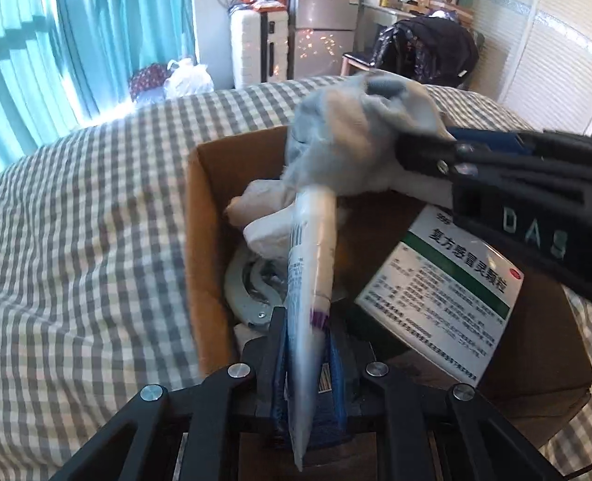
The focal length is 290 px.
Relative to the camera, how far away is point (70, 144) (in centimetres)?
29.9

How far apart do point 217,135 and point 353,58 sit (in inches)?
50.06

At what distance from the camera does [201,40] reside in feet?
4.865

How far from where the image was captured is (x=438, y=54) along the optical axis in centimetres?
86.5

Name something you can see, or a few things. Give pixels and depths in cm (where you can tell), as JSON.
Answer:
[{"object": "white cloth", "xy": [266, 214]}, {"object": "white tube", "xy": [312, 260], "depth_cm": 10.9}, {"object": "glove", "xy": [354, 130], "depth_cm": 11.8}, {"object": "brown cardboard box", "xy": [206, 260], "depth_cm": 14.6}]

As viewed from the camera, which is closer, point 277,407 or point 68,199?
point 277,407

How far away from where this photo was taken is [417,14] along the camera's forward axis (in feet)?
4.502

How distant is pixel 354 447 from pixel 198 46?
2.089 m

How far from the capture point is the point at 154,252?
0.766 ft

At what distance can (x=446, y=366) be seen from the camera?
4.32 inches

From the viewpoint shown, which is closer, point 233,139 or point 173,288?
point 233,139

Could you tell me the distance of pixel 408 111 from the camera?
0.115 metres

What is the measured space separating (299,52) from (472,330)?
1.763 metres

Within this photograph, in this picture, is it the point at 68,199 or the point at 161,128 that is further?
the point at 161,128

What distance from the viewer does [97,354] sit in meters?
0.172

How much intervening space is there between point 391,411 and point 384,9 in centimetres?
207.2

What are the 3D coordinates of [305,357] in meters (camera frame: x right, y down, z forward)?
(0.003, 0.042, 0.097)

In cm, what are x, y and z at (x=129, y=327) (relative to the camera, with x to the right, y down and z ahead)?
(-13.4, 6.9, 19.5)
